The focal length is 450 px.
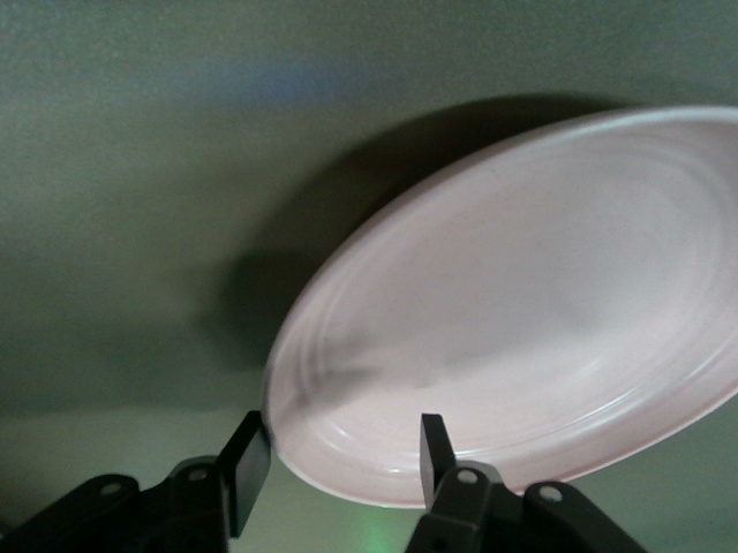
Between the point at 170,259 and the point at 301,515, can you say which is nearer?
the point at 170,259

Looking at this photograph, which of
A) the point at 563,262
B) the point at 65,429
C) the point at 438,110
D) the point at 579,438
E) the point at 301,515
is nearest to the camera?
the point at 438,110

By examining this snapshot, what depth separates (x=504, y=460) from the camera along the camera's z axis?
0.690 ft

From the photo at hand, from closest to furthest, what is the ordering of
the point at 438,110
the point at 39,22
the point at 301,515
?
the point at 39,22 → the point at 438,110 → the point at 301,515

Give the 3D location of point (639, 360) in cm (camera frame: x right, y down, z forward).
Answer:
(11.3, 3.3, 18.8)

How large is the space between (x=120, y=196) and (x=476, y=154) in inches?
3.57

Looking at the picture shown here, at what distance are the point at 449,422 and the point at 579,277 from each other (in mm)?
82

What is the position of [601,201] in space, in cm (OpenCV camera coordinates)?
(6.8, -2.4, 13.1)

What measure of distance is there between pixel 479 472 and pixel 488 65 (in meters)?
0.101

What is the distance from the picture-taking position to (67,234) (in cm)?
11.4

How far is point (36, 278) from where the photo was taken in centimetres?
12.1

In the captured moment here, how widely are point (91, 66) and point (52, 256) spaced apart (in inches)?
2.12

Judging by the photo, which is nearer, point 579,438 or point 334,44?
point 334,44

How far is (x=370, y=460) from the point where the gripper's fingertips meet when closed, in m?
0.028

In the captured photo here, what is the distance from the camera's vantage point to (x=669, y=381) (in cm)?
19.2

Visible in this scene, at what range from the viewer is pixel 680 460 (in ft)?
1.021

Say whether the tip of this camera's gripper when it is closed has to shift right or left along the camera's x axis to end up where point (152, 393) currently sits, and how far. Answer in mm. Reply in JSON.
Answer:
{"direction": "left", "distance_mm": 70}

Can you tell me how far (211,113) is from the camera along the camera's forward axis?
0.332ft

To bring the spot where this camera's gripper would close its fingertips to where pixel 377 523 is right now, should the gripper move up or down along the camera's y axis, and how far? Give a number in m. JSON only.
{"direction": "down", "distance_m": 0.093}

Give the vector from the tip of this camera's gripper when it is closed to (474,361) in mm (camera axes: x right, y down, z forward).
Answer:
(49, -32, 4)

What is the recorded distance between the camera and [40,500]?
7.68 inches

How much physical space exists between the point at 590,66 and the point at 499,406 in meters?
0.133

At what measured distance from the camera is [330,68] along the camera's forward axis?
0.326ft

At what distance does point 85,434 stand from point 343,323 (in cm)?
11.5

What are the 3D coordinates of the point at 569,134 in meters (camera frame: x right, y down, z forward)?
(0.045, -0.033, 0.101)

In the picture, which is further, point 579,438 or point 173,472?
point 579,438

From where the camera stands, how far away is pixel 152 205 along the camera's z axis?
0.114 meters
